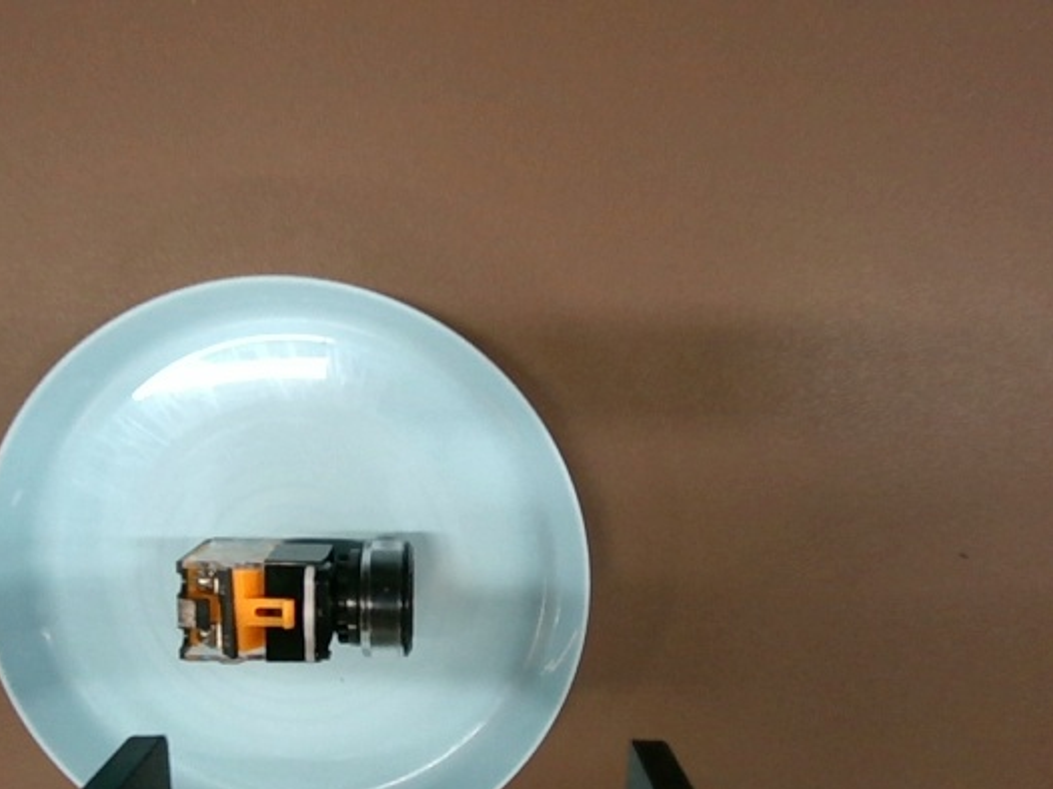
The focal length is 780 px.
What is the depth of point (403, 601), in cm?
22.4
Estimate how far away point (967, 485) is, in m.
0.249
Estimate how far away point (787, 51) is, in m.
0.228
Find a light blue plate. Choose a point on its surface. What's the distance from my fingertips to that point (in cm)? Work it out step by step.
Where the fingertips would meet: pixel (398, 782), depth ≈ 16.4 cm
Light blue plate: pixel (251, 405), depth ≈ 24.1 cm
Forward = object depth - fingertip depth = 24.1 - 16.4 = 7.7 cm
Right of the fingertips ≈ -5.0 cm
Down from the fingertips ≈ -8.8 cm
Straight-line distance = √(forward² + right² + down²) = √(7.7² + (-5.0)² + (-8.8)²) = 12.7 cm
